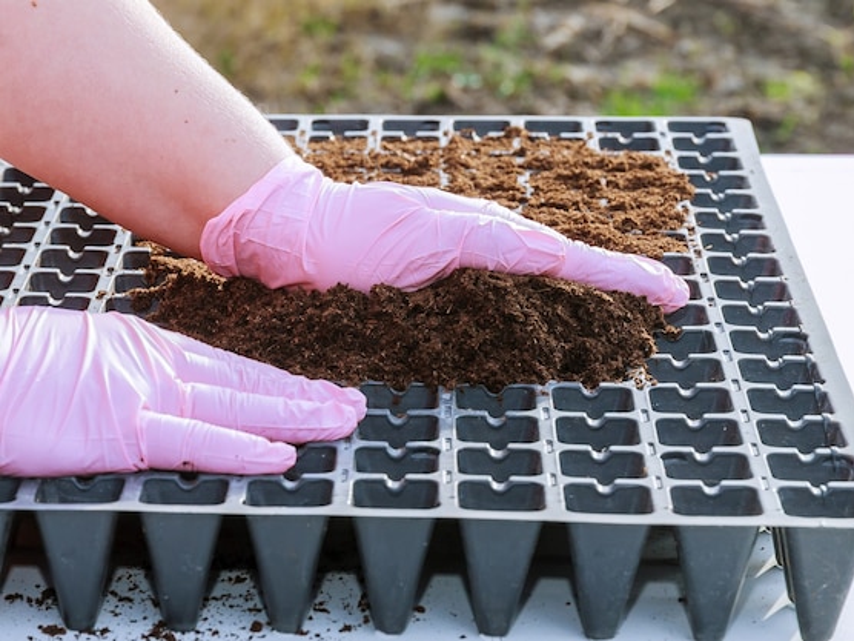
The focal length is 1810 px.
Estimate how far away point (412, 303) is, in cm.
82.5
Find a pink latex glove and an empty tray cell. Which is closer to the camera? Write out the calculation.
Pink latex glove: pixel (403, 240), depth ≈ 84.0 cm
Empty tray cell: pixel (827, 501), depth ≈ 74.3 cm
Comparison: 74.3 < 84.0
Closer to the camera: empty tray cell
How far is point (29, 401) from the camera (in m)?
0.754
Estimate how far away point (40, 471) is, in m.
0.742
